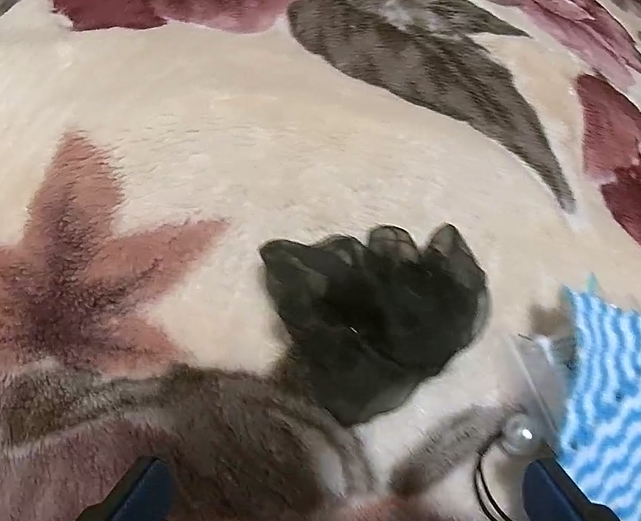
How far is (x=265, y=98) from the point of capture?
0.25m

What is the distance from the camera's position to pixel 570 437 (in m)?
0.16

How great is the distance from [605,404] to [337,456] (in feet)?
0.45

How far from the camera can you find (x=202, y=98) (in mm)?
245

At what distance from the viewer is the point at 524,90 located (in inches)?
12.75

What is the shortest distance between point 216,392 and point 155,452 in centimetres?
3.9

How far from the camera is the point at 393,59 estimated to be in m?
0.32

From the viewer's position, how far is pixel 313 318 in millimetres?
170

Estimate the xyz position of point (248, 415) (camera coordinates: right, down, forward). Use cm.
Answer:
(-3.2, 6.7, 17.5)

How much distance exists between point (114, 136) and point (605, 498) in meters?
0.33

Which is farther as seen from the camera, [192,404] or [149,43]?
[149,43]

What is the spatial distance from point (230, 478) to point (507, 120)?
313 millimetres

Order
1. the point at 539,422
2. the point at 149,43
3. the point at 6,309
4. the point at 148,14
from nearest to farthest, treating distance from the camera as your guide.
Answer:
the point at 6,309 < the point at 539,422 < the point at 149,43 < the point at 148,14

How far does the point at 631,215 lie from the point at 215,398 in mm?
343

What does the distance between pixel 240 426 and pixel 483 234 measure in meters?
0.17

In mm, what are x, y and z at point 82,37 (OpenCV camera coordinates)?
(-192, -190, 268)

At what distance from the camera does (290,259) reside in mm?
176

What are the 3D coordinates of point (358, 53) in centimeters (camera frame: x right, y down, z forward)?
(2.8, -17.3, 31.8)

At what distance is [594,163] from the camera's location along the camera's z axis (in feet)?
1.00

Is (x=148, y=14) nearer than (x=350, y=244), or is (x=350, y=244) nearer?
(x=350, y=244)

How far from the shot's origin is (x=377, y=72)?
0.31 meters

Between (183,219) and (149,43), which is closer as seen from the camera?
(183,219)

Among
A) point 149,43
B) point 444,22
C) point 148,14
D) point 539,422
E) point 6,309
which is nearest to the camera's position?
point 6,309
